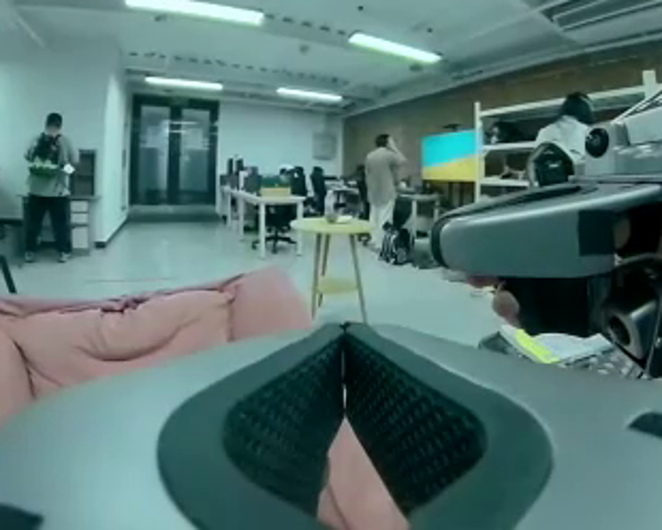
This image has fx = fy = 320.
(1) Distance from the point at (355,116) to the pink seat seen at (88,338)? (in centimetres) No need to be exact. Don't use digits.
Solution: Six hundred twenty-seven centimetres.
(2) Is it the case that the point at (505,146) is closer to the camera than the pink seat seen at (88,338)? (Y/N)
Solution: N.
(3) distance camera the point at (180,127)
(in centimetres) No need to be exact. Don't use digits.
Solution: Five hundred four centimetres.
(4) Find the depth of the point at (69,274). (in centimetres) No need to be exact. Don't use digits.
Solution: Two hundred ninety centimetres.
